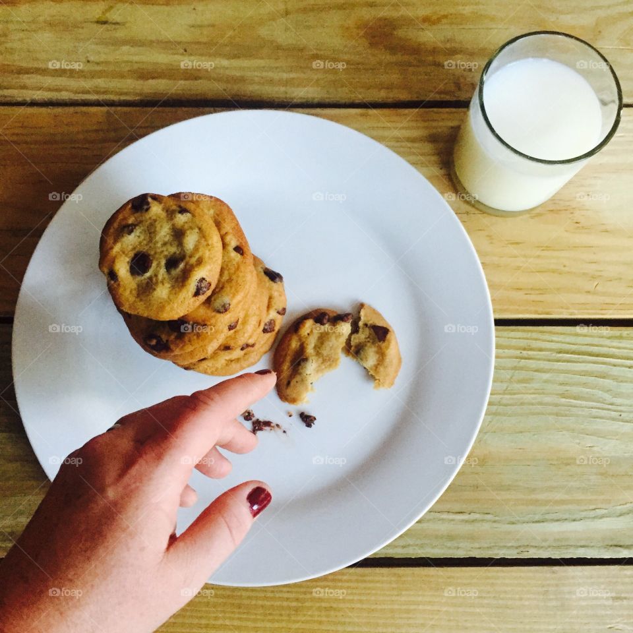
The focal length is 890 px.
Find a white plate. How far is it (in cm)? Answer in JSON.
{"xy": [323, 262], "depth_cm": 50.6}
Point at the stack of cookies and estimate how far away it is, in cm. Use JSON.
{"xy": [191, 282], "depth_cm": 43.7}
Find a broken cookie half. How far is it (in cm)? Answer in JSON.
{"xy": [328, 345], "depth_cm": 49.8}
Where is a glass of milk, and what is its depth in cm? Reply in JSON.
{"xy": [534, 120], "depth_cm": 47.2}
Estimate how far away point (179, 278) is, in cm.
43.9
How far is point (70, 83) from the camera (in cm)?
52.3
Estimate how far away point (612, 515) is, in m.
0.51
